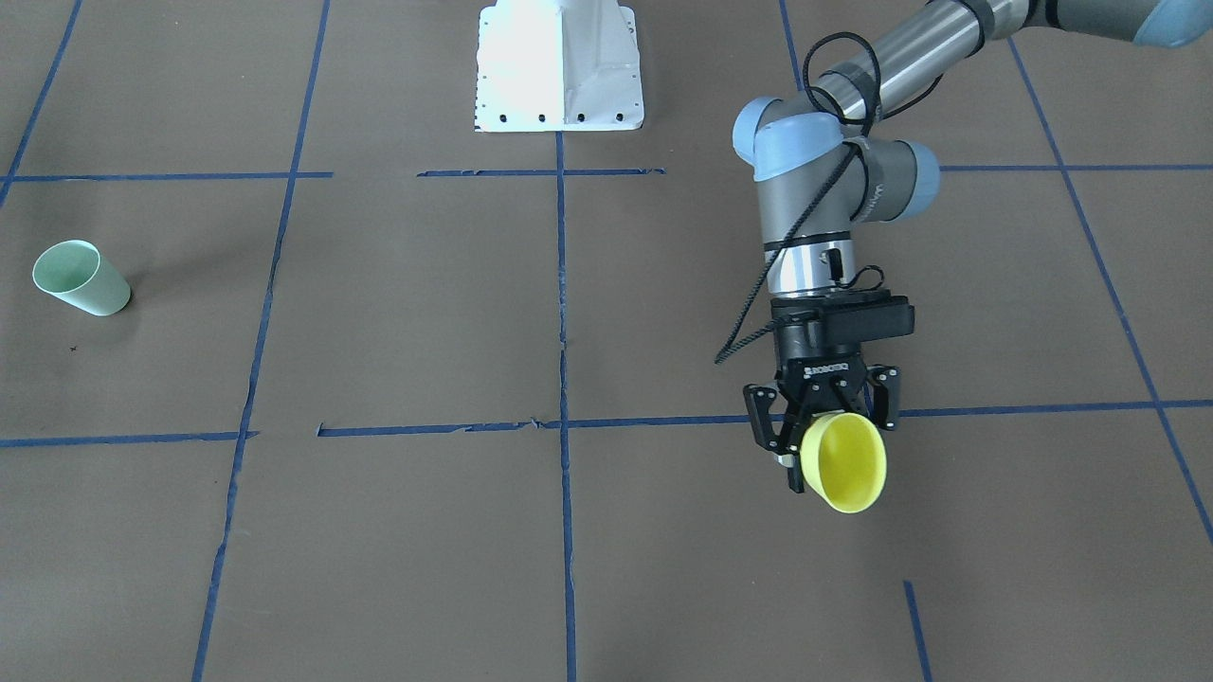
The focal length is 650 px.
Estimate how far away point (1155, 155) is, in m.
1.06
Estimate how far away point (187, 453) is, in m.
0.80
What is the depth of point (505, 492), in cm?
79.8
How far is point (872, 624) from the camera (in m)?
0.75
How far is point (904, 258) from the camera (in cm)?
96.1
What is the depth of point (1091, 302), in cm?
94.5
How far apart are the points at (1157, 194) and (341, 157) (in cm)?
126.7
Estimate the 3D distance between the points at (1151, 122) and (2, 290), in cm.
176.7
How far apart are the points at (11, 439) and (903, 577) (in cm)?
108.7
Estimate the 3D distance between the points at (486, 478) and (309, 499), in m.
0.21
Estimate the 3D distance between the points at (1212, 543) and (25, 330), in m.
1.53
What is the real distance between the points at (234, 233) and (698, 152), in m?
0.69
